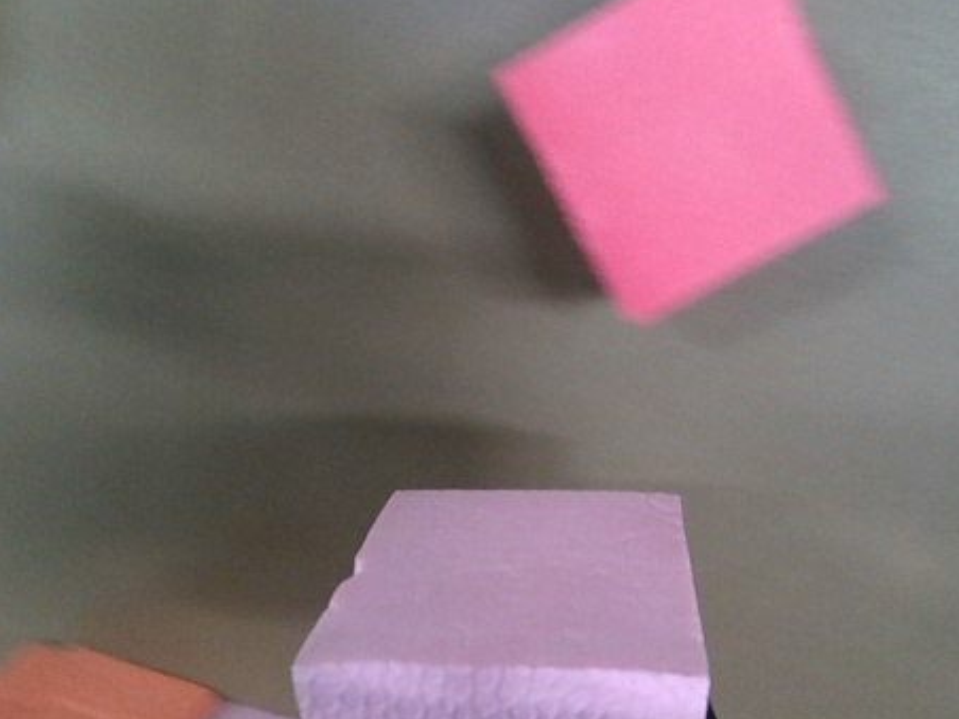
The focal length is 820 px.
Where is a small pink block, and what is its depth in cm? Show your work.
Position in the image: (682, 117)
Edge pixels: (556, 197), (820, 59)
Size in pixels = √((820 - 556)² + (197 - 59)²) = 298 px
Real size ≈ 5.9 cm
Depth = focal length · real size / size in pixels = 820 · 5.9 / 298 = 16.2 cm
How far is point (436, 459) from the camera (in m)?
0.253
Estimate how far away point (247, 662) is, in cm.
27.6
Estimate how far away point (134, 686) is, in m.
0.269
